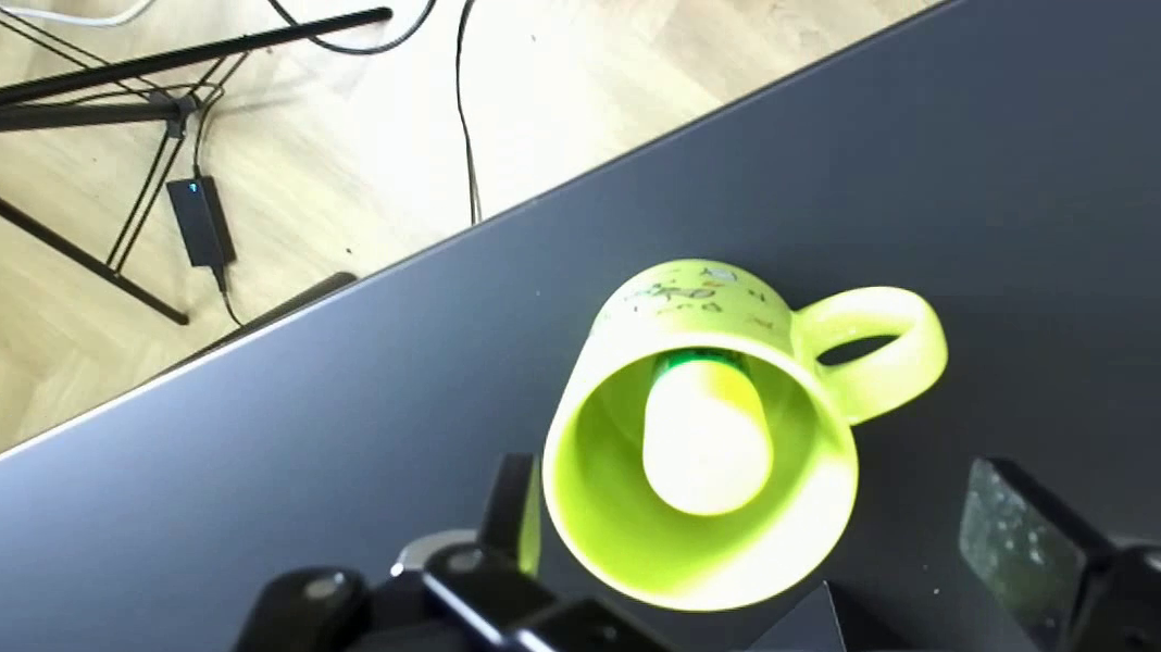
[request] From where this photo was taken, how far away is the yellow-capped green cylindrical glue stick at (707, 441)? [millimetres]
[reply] Around 189 millimetres.
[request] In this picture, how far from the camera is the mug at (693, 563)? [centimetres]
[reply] Estimated at 24.1 centimetres.
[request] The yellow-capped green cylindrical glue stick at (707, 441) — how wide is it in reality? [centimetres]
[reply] I'd put it at 3.0 centimetres.
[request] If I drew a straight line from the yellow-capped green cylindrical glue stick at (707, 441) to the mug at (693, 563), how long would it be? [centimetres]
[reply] 6.5 centimetres or so.
